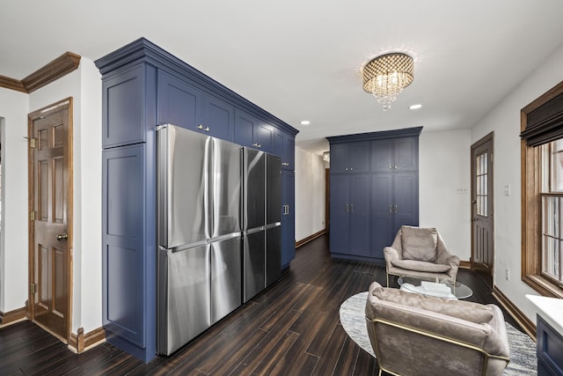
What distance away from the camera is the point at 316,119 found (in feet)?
13.0

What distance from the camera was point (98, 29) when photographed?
1.75m

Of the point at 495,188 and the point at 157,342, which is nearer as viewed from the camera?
the point at 157,342

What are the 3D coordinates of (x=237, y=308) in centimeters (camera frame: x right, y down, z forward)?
(-51, 142, 284)

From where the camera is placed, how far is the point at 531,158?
98.3 inches

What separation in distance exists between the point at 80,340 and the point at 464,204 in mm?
5858

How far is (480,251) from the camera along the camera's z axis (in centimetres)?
407

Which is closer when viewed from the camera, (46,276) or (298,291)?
(46,276)

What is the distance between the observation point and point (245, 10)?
157cm

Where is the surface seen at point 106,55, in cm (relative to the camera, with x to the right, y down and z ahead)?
(-149, -114, 206)

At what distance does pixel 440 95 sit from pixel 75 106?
3.90 metres

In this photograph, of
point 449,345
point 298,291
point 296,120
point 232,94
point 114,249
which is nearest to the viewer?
point 449,345

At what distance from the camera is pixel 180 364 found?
193 cm

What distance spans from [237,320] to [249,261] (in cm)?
62

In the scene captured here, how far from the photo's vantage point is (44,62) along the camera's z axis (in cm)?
218

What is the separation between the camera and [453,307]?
56.5 inches

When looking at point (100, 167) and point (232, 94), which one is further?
point (232, 94)

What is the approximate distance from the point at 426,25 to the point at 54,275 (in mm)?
3829

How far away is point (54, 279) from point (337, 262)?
4199mm

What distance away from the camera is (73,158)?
213 centimetres

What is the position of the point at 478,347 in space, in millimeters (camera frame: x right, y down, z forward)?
(1018, 820, 1238)

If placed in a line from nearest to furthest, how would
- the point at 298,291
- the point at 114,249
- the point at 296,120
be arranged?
the point at 114,249 → the point at 298,291 → the point at 296,120

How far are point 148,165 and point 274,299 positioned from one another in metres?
2.23
